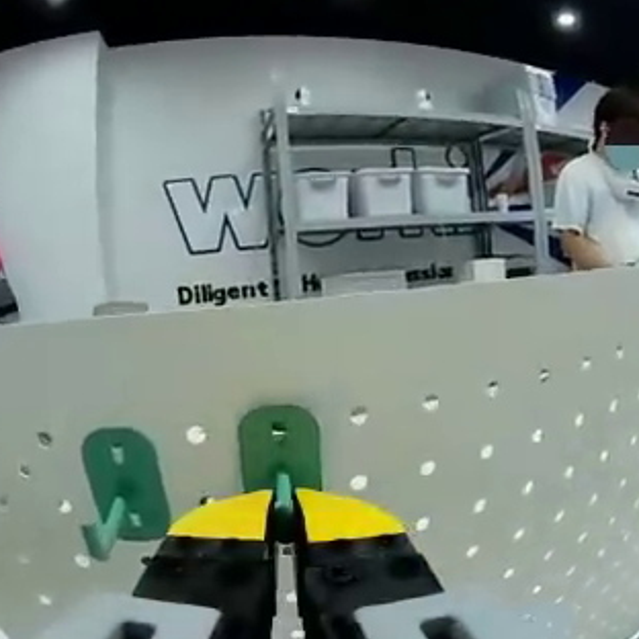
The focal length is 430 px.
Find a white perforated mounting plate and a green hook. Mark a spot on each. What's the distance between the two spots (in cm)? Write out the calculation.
White perforated mounting plate: pixel (572, 402), depth ≈ 14.5 cm
Green hook: pixel (279, 449), depth ≈ 12.6 cm
Gap across the image ≈ 12.3 cm
Depth gap = 14.5 - 12.6 = 1.9 cm
Straight-line distance = √(gap across the image² + depth gap²) = √(12.3² + 1.9²) = 12.4 cm
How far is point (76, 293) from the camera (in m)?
2.155
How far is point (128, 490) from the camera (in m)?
0.125
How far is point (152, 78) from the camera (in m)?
2.408
